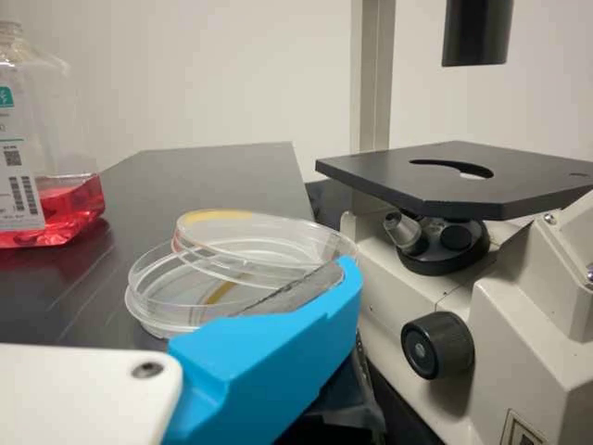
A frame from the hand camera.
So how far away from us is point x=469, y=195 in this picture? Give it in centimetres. 26.1 centimetres
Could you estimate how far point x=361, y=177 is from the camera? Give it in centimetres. 31.7 centimetres
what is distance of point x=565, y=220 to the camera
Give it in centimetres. 24.2 centimetres
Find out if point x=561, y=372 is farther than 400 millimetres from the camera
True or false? false
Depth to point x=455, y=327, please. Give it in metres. 0.280 metres
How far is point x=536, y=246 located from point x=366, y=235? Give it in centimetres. 17.7 centimetres
